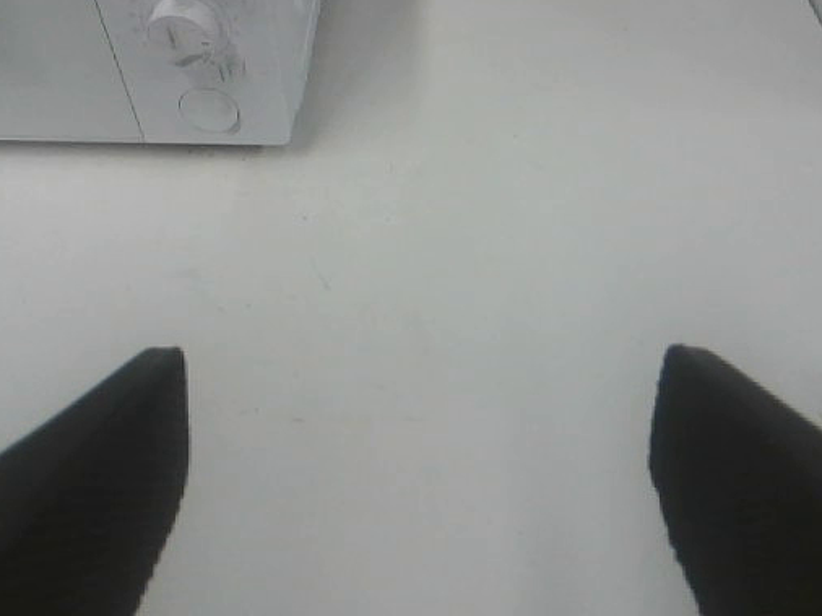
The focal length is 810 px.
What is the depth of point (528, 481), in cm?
38.8
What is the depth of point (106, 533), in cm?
9.2
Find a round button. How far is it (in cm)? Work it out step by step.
Pixel: (211, 111)
Edges: (181, 111), (237, 111)
Apparent span = 237 − 181 = 56 px
Real span ≈ 3.4 cm
Distance = focal length × real span / apparent span = 810 × 3.4 / 56 = 49.2 cm
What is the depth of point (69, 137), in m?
0.52
